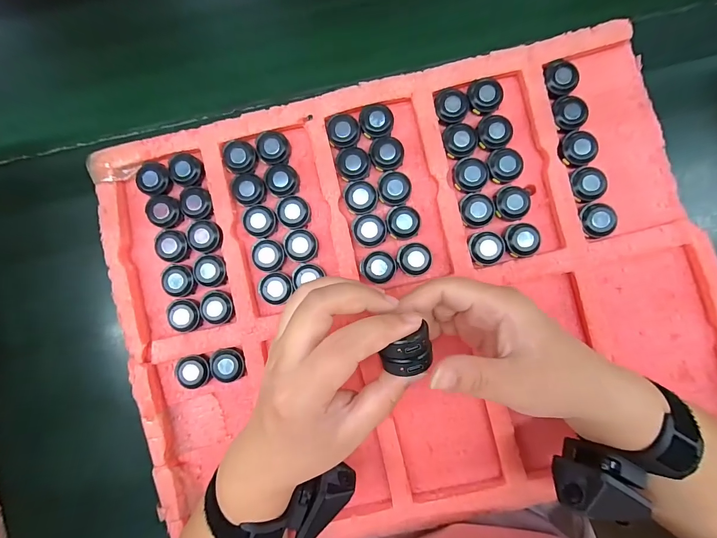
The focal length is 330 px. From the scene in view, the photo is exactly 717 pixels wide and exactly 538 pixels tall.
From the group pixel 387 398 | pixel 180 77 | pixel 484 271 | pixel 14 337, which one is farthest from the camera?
pixel 180 77

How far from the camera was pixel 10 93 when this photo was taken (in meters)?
0.381

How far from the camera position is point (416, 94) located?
0.964 feet

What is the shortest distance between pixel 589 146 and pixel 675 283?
5.46 inches

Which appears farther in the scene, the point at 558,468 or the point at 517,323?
the point at 558,468

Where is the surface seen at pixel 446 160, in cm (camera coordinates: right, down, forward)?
(7.7, -9.5, 28.9)

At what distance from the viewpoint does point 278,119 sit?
0.974 feet

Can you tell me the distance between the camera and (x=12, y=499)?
0.331m

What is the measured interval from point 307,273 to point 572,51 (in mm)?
300

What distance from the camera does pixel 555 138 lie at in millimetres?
287

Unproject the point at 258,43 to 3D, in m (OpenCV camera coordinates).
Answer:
(-0.154, -0.347, 0.510)

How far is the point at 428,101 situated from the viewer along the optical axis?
11.53 inches

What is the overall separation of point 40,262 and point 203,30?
0.380m

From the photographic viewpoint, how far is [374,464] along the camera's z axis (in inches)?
11.54

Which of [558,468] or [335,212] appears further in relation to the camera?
[335,212]

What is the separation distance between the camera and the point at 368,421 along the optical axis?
0.601 feet

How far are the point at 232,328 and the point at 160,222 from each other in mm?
116

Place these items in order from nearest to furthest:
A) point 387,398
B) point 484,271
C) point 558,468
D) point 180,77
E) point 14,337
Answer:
point 387,398 < point 558,468 < point 484,271 < point 14,337 < point 180,77

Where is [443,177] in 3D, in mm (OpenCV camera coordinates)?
(74, -79, 289)

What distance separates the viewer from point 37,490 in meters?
0.347

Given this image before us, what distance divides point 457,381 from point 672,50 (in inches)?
17.65

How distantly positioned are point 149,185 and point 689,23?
0.561 m

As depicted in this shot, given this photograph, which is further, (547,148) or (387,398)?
(547,148)
